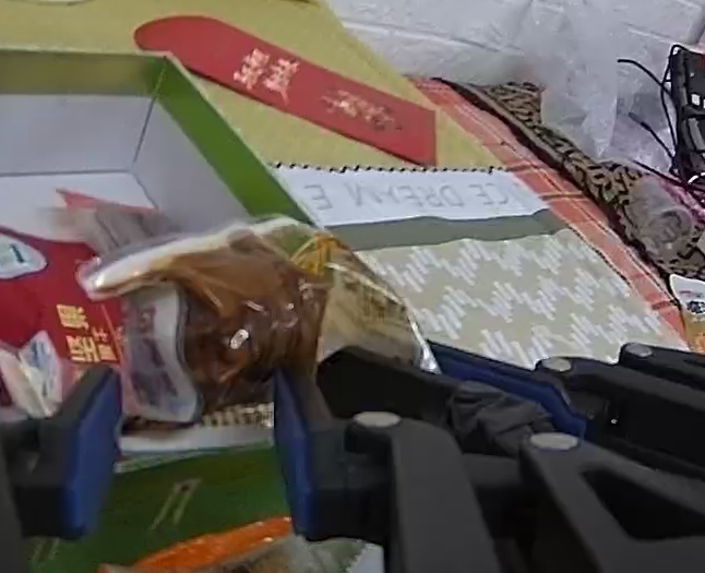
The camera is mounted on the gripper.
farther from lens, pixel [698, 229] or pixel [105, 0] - Pixel [698, 229]
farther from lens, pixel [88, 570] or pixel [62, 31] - Pixel [62, 31]
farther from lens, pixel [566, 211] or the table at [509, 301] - Pixel [566, 211]
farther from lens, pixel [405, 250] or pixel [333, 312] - Pixel [405, 250]
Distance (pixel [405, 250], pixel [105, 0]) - 30.9cm
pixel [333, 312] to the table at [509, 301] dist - 30.3cm
